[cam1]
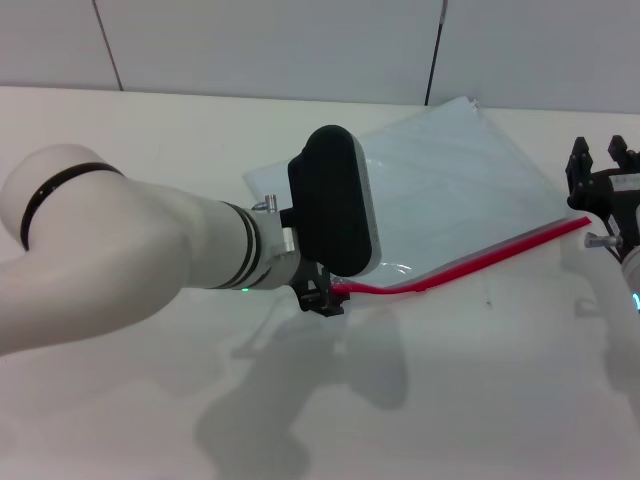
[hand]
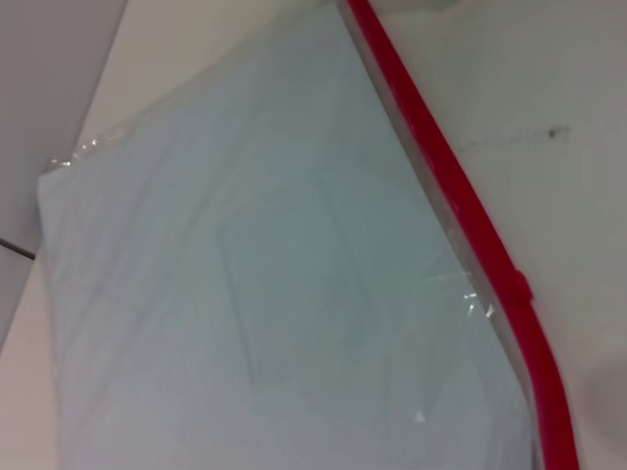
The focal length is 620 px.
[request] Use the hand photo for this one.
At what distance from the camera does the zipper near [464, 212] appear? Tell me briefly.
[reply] Maybe 0.263 m.
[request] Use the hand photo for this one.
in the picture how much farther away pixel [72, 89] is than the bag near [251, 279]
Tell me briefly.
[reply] 0.116 m behind.
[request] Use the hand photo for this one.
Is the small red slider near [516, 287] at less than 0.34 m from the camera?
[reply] Yes
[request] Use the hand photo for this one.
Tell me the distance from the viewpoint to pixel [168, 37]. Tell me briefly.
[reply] 0.429 m, roughly.
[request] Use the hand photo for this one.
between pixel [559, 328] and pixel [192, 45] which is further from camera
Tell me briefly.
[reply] Pixel [192, 45] is the more distant one.
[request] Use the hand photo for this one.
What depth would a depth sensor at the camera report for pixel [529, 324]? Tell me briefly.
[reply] 0.231 m.
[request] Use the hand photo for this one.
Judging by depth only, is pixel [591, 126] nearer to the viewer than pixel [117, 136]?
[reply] Yes
